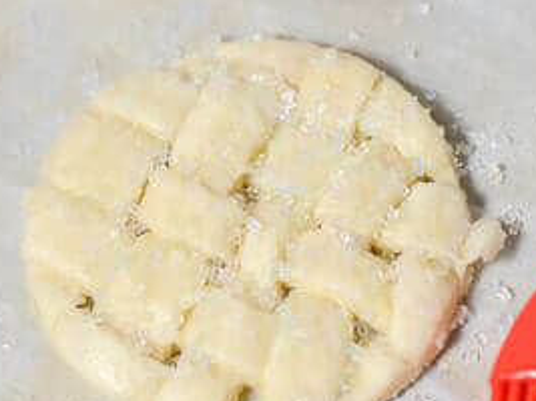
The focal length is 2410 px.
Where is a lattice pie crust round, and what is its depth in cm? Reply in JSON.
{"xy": [253, 241], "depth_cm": 32.0}
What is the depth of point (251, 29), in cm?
34.7
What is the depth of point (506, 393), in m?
0.300
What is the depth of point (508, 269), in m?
0.323
